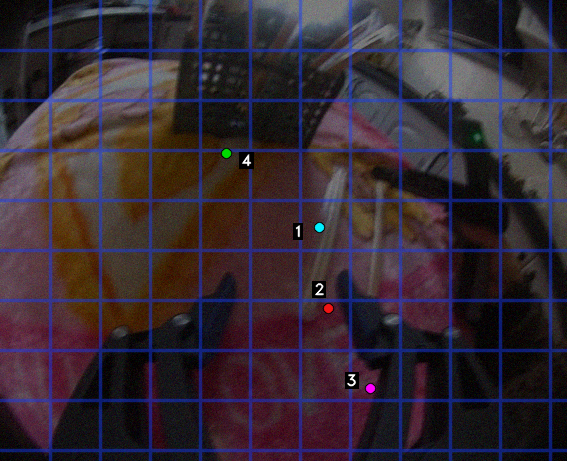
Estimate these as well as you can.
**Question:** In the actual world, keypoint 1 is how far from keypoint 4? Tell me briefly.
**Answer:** Close to 11.9 cm.

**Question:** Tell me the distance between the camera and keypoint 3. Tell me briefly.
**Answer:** 11.0 cm.

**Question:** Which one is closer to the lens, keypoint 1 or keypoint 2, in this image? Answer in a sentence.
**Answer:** That's keypoint 2.

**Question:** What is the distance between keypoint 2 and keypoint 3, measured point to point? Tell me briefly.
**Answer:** Somewhere around 6.9 cm.

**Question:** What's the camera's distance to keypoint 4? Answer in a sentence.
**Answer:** That's 21.1 cm.

